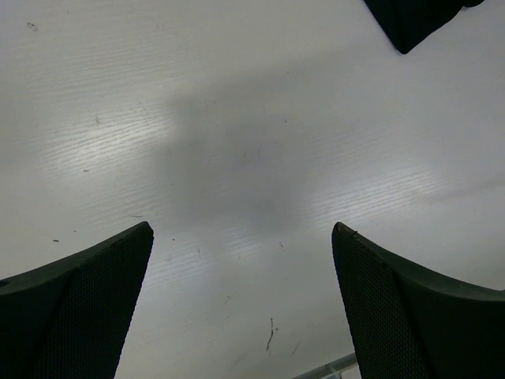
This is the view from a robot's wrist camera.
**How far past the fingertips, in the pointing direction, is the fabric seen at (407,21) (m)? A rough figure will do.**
Around 0.23 m

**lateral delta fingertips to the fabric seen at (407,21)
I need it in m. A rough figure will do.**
Right by 0.15 m

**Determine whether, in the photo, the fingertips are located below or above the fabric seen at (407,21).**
Below

